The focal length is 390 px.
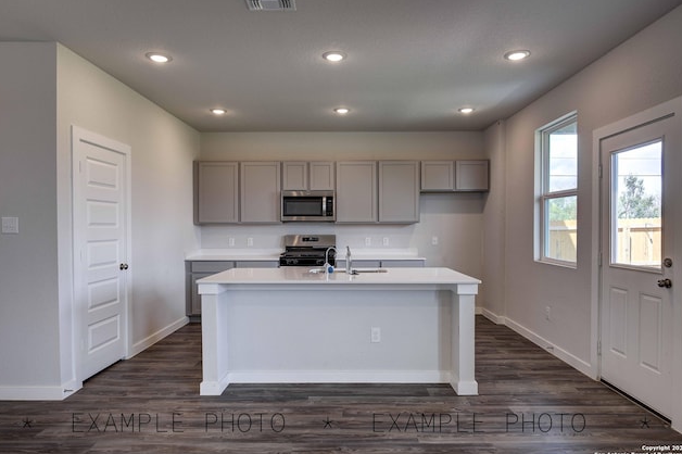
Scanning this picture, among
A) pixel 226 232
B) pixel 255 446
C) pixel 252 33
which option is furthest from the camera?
pixel 226 232

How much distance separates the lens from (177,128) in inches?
194

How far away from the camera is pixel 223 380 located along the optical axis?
302cm

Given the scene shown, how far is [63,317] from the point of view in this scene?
293cm

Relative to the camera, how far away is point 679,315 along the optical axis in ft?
7.91

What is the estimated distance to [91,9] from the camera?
2421 millimetres

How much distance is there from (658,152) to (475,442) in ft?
7.45

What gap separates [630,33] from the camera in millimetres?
2733

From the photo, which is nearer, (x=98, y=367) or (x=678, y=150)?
(x=678, y=150)

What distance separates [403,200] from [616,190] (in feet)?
8.67

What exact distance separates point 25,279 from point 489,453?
3386mm

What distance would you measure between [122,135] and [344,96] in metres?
2.23

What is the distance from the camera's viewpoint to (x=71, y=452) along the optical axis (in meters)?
2.21

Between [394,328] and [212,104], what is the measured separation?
3.13 meters

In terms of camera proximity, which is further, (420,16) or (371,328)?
(371,328)

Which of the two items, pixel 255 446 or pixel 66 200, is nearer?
pixel 255 446

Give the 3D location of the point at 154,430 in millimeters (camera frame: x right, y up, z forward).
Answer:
(-1176, -1285, 2438)

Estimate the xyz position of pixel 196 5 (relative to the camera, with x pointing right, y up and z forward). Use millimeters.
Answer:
(-892, 1360, 2378)

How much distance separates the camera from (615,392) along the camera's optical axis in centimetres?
295

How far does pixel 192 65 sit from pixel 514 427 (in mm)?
3630

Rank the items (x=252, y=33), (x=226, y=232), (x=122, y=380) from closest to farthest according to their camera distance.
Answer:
(x=252, y=33) → (x=122, y=380) → (x=226, y=232)

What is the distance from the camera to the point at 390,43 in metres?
2.88

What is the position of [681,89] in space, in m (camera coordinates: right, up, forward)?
(2.12, 0.85, 2.41)
